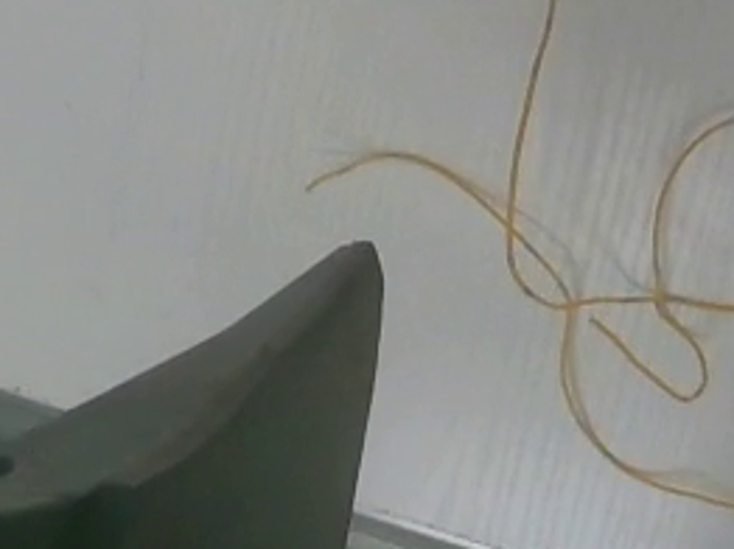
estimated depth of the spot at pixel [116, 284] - 13.8 inches
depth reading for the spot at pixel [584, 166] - 11.2 inches
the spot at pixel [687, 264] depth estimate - 11.2 inches
